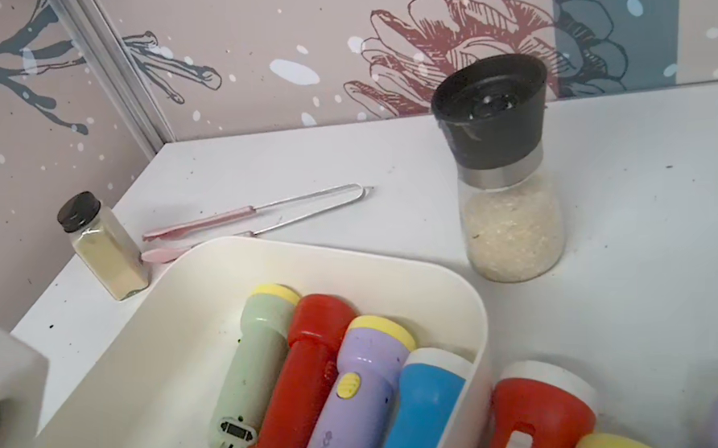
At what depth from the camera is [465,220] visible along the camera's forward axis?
1.291 feet

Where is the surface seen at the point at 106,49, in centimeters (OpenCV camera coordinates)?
(-35.4, -22.8, 72.8)

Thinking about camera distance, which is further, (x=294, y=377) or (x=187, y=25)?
(x=187, y=25)

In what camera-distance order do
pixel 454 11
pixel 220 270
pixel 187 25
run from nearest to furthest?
pixel 220 270
pixel 454 11
pixel 187 25

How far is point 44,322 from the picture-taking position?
0.551m

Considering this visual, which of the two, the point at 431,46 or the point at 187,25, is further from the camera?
the point at 187,25

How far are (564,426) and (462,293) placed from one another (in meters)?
0.078

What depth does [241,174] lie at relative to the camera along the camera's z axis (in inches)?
24.95

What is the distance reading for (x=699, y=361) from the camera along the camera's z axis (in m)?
0.330

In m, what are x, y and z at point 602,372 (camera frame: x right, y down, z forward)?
(0.134, 0.081, 0.339)

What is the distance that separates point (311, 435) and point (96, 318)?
0.325 meters

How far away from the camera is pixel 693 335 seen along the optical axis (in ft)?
1.119

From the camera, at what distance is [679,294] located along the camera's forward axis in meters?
0.363

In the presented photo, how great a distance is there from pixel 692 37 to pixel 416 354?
36.0cm

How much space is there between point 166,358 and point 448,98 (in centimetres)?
27.0

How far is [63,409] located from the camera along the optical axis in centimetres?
33.2

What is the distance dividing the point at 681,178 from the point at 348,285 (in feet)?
0.781

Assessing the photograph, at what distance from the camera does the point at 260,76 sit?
69.0 cm

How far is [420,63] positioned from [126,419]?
0.439m

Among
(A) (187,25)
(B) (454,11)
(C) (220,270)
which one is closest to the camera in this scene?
(C) (220,270)

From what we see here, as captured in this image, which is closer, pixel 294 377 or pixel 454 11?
pixel 294 377

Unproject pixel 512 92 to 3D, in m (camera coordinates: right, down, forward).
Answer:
(0.081, -0.067, 0.341)

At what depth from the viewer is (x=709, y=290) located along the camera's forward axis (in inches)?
14.18
